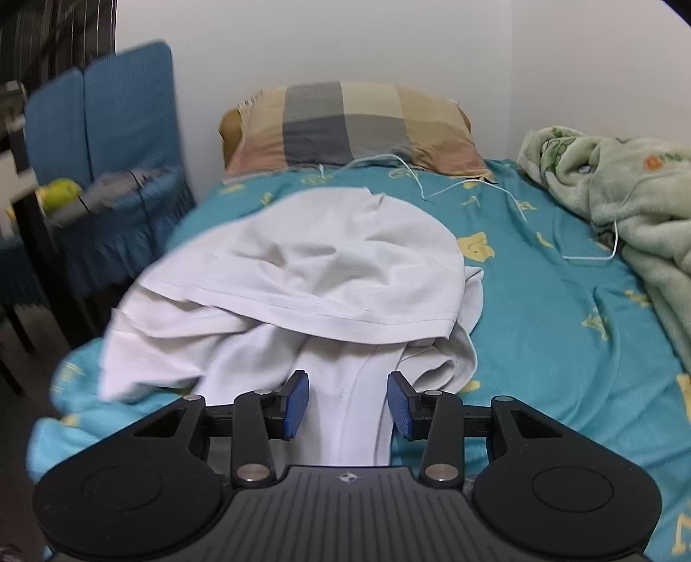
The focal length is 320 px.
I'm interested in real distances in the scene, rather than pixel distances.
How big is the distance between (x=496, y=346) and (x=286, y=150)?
2.339 ft

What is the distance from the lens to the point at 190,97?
869 mm

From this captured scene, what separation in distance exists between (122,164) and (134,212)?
416 millimetres

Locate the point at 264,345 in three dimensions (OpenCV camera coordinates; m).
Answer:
(-0.048, 0.025, 0.180)

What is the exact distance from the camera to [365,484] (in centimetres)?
5.7

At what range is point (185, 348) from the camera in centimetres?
20.3

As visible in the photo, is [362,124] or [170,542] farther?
[362,124]

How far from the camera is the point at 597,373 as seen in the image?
20.8 centimetres

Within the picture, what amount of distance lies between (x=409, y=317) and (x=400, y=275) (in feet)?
0.121

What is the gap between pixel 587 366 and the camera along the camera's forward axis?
22.2 centimetres

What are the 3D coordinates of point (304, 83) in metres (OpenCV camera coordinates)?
(-0.134, -0.667, 0.817)

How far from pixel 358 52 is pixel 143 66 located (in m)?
0.763

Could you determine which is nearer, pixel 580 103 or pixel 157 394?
pixel 157 394

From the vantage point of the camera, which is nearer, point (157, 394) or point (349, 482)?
point (349, 482)

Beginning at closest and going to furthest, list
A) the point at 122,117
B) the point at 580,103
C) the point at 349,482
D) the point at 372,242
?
the point at 349,482, the point at 372,242, the point at 580,103, the point at 122,117

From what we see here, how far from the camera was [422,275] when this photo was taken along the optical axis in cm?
21.3

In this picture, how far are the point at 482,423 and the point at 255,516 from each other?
0.072 m

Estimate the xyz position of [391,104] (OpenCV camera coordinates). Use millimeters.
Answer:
(126, -577, 814)

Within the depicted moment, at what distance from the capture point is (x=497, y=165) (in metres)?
0.827

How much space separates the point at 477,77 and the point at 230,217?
1.114 m

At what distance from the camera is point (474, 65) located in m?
0.929

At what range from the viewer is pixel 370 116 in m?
0.793

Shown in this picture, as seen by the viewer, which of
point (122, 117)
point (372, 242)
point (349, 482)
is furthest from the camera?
point (122, 117)
